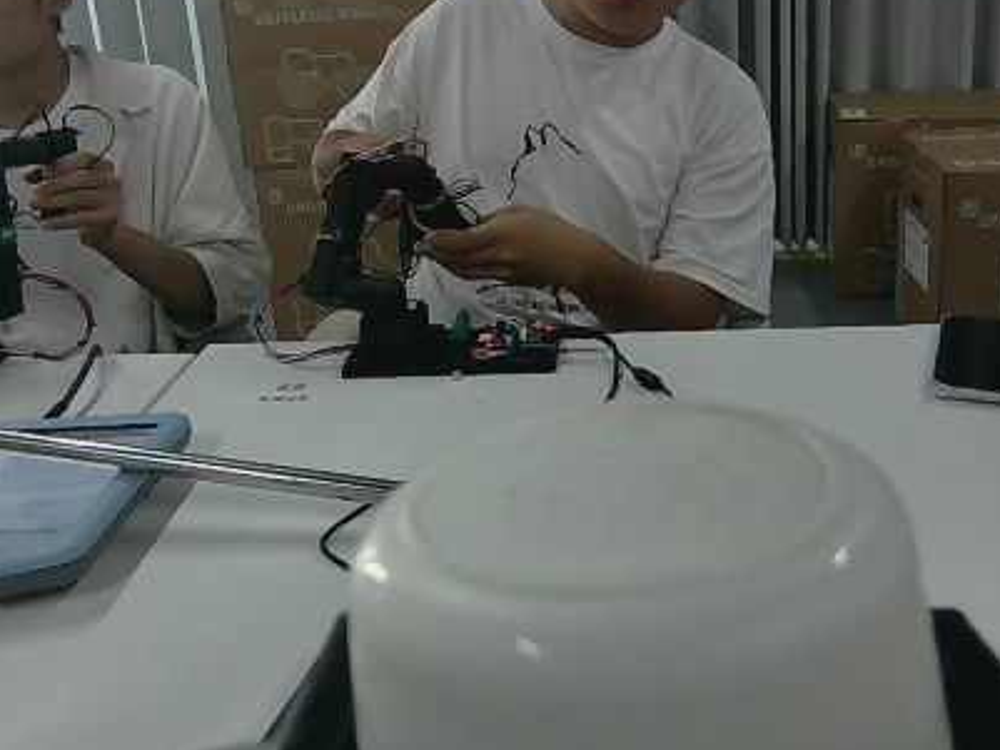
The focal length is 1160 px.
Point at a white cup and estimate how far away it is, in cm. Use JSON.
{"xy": [629, 621], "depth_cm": 9.9}
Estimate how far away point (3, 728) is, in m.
0.648
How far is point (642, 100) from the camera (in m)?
1.403
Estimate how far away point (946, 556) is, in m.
0.746
